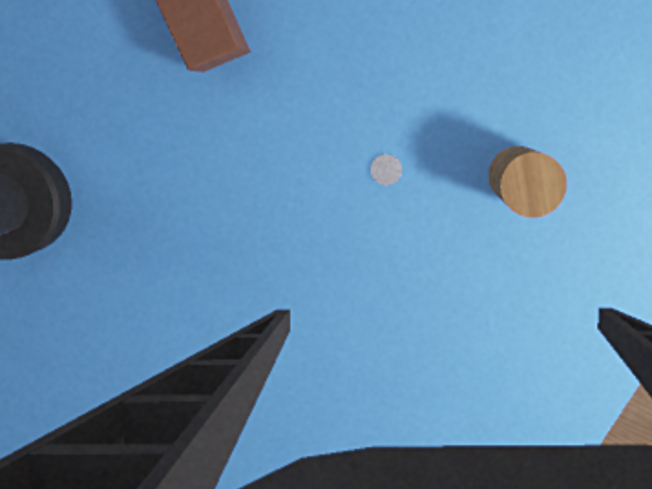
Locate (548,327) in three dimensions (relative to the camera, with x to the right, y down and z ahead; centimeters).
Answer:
(18.8, 7.0, 46.7)

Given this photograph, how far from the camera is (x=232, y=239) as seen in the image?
0.480 metres

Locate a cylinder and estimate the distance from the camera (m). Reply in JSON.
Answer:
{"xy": [526, 181], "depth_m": 0.385}

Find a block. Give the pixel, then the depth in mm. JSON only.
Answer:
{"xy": [192, 0], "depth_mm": 401}

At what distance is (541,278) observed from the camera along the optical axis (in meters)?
0.457

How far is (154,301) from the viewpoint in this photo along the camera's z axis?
501mm

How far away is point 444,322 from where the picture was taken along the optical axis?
47.6 cm

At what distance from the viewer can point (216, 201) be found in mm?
473

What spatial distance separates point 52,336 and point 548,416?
422 mm

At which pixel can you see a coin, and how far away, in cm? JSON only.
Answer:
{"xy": [386, 170], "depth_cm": 44.8}

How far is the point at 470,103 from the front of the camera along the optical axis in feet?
1.405

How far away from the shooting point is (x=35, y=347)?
52.3cm

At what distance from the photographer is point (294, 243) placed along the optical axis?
0.474 meters

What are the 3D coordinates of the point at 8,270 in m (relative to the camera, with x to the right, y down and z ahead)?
(-0.252, 0.018, 0.508)
